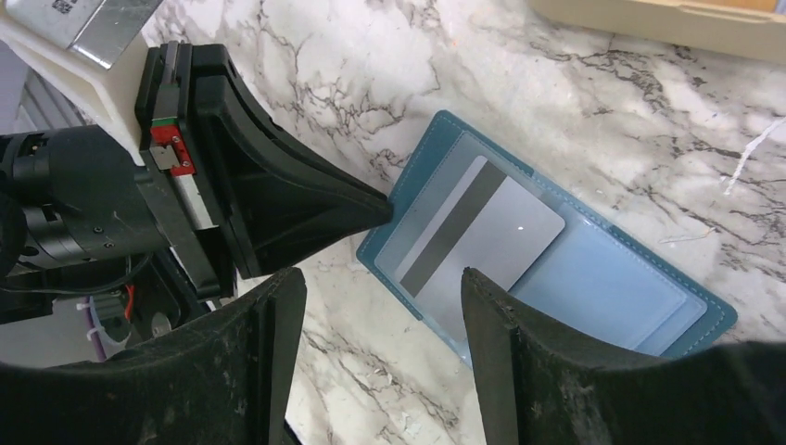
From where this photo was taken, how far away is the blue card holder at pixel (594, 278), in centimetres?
Approximately 19 centimeters.
